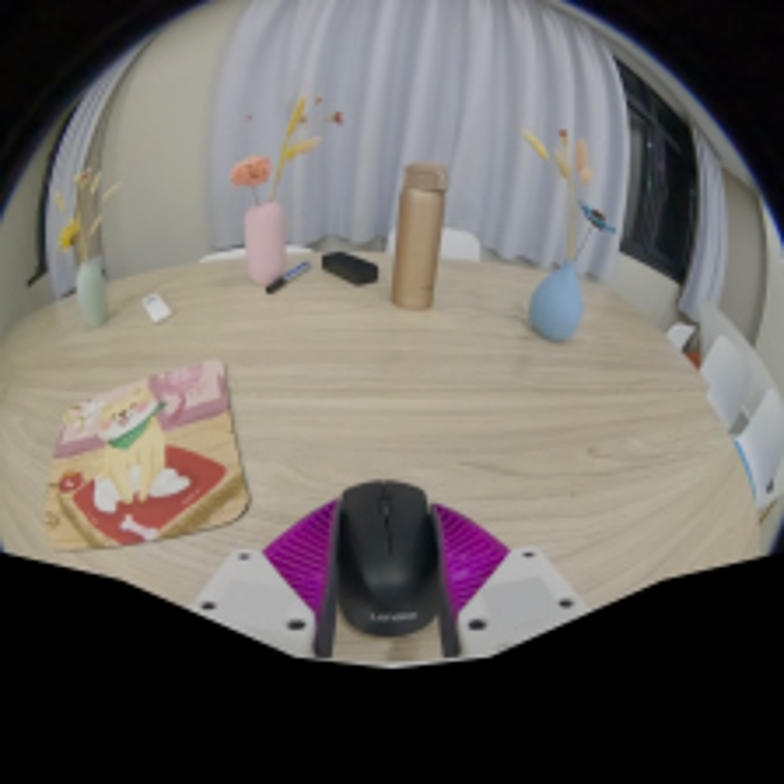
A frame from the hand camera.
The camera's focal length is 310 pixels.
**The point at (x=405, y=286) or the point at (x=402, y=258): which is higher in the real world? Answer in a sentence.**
The point at (x=402, y=258) is higher.

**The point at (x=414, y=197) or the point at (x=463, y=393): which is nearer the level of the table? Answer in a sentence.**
It's the point at (x=463, y=393).

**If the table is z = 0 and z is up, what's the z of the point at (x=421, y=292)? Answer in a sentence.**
Its height is 1.2 inches.

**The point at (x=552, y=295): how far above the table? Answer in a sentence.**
It's 2.9 inches up.

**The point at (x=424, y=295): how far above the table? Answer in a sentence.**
It's 1.0 inches up.

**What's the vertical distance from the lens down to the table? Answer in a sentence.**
The camera is at 7.7 inches.

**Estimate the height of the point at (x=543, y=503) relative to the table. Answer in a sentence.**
It's 0.0 inches up.

